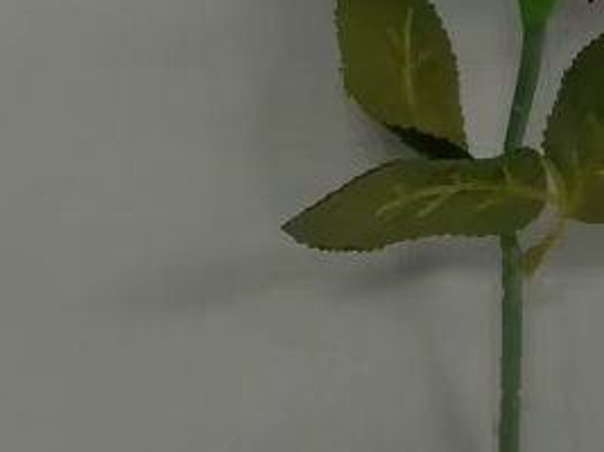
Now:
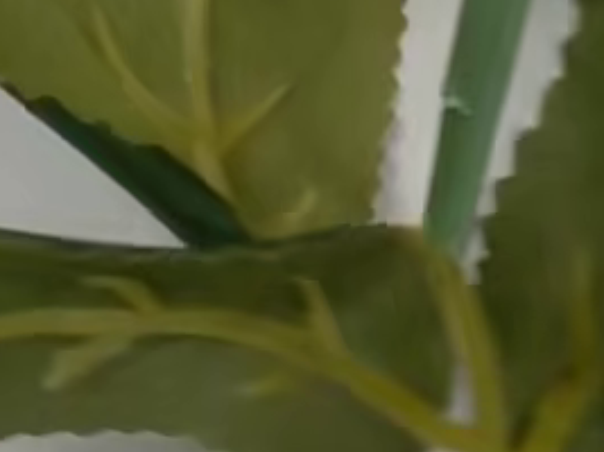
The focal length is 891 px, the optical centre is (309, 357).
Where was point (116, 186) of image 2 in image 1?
[337, 150]
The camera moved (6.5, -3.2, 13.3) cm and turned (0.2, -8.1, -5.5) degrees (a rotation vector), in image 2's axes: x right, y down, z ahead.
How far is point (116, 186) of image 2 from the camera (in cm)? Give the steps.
Match in image 1: (337, 150)
Lens distortion: small
Without the rotation = (337, 150) rotated by (-0.2, 8.1, 5.5) degrees = (484, 160)
Shift in x = 484 - 116 = 368 px
Pixels from centre = 484 - 309 = 175 px
Depth = (focal length × move right - pixels from centre × move ahead) / shift = (891 × 6.5 - 175 × 13.3) / 368 = (5791.5 - 2327.5) / 368 = 3464 / 368 = 9.4 cm
